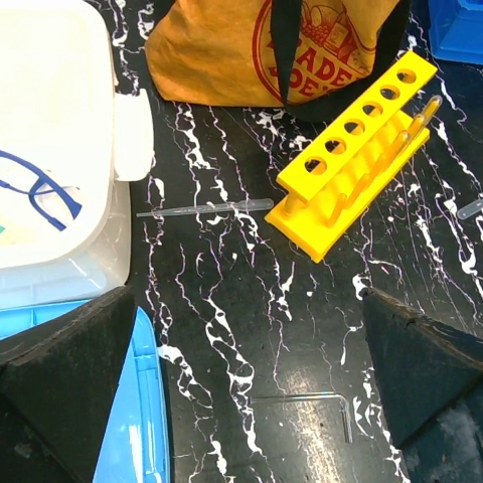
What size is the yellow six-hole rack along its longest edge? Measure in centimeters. 25 centimeters
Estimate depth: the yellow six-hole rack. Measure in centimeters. 38 centimeters
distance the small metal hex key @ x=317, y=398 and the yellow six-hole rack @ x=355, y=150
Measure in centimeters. 25 centimeters
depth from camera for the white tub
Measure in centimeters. 30 centimeters
